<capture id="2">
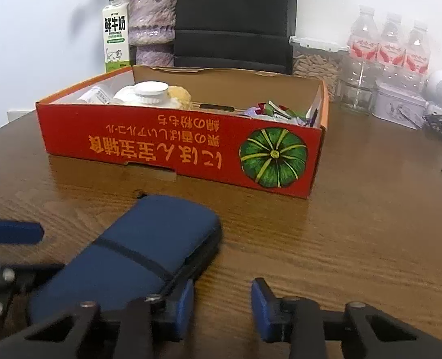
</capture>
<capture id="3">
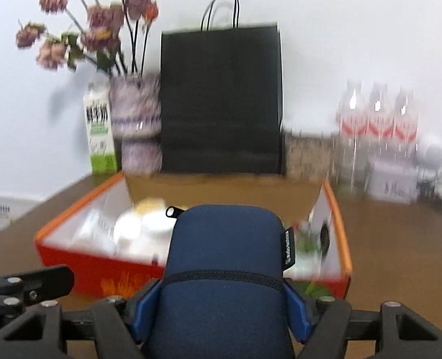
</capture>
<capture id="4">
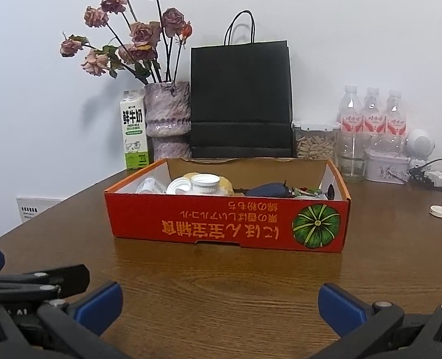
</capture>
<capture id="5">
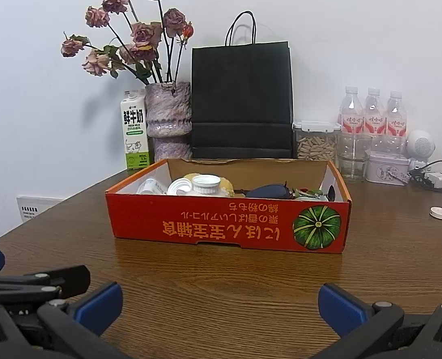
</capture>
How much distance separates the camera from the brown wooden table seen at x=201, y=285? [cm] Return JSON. {"estimate_cm": 31.0}
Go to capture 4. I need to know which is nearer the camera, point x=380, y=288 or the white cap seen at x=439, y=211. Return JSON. {"estimate": "point x=380, y=288"}
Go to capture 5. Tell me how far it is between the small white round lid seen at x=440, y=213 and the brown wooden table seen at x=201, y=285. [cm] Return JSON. {"estimate_cm": 44.8}
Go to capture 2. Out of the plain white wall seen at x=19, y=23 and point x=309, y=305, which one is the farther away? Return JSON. {"estimate": "plain white wall seen at x=19, y=23"}
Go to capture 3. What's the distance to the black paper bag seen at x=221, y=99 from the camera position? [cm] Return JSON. {"estimate_cm": 60.0}
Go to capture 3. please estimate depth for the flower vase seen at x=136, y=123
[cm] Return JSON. {"estimate_cm": 65.6}
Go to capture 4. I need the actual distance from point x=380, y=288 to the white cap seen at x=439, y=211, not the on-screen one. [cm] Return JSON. {"estimate_cm": 28.5}
